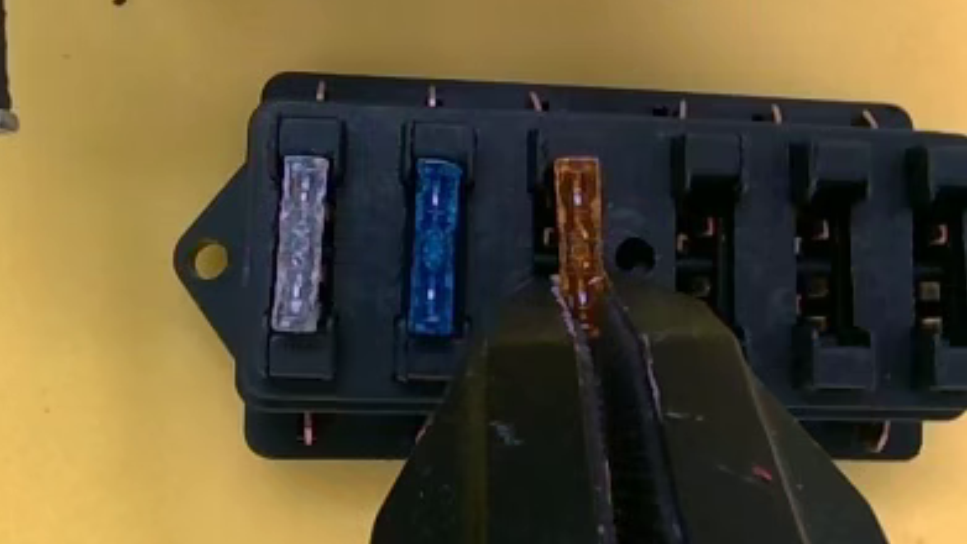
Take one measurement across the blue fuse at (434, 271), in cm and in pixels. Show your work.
True size: about 2.0 cm
Endpoints: (432, 338), (438, 160)
Size in the image = sqrt((438 - 432)^2 + (338 - 160)^2) = 178 px
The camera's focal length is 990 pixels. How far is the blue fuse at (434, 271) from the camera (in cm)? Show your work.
Depth = focal length * true size / size in the image = 990 * 2.0 / 178 = 11.1 cm
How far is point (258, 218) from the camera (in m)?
0.11
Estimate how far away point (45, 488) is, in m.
0.13
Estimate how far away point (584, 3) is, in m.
0.14
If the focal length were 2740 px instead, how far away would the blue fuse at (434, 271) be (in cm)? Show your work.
Depth = focal length * true size / size in the image = 2740 * 2.0 / 178 = 30.8 cm
